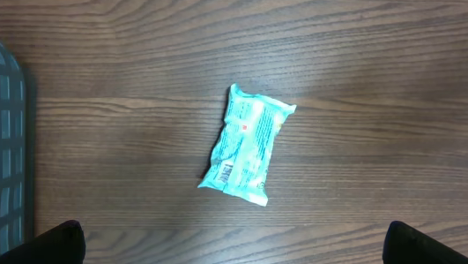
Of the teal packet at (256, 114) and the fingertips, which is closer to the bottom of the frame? the fingertips
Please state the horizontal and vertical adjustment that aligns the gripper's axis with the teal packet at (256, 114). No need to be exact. right 3 cm, then down 5 cm
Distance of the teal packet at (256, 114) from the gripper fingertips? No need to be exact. approximately 24 cm
